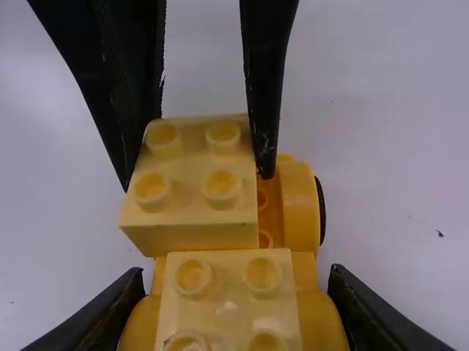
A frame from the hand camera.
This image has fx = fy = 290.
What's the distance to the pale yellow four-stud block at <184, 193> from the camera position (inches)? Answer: Looks like 2.8 in.
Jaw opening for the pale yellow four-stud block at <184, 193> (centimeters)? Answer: Roughly 3.2 cm.
